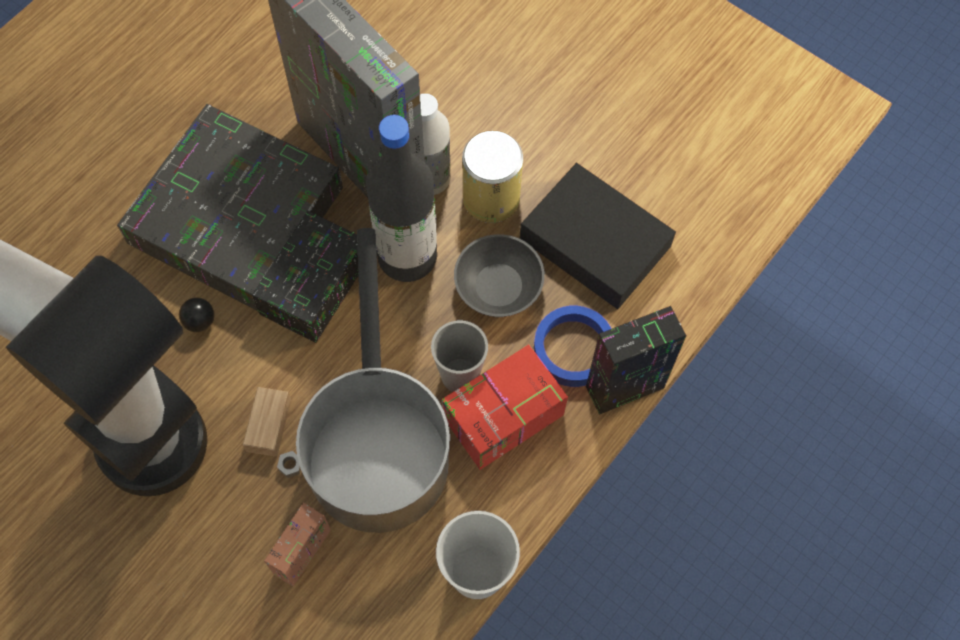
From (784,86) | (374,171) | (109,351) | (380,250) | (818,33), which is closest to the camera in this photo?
(109,351)

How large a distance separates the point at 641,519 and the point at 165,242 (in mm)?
1139

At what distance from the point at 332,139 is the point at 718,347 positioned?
3.703 feet

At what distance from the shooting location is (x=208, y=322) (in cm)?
149.5

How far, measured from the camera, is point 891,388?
2.395m

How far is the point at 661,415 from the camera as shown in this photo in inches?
93.31

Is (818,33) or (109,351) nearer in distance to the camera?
(109,351)

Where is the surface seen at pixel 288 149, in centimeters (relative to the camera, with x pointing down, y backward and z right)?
(-21.6, -156.1, -24.2)

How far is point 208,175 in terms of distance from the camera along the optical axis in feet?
5.069

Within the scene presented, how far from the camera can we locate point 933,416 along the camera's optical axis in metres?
2.373

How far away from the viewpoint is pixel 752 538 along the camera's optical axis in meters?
2.277

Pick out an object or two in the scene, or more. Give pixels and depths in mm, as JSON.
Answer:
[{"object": "box", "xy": [504, 406], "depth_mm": 1414}]

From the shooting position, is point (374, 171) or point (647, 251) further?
point (647, 251)

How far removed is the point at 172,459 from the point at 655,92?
791mm

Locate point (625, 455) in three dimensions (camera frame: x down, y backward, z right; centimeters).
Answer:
(25.7, -233.8, 27.6)

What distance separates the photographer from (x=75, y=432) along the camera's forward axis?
1.327m

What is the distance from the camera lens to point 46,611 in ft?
4.541

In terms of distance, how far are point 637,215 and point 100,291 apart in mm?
744
